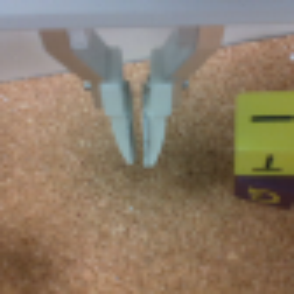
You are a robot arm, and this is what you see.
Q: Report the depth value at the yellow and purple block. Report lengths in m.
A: 0.182 meters
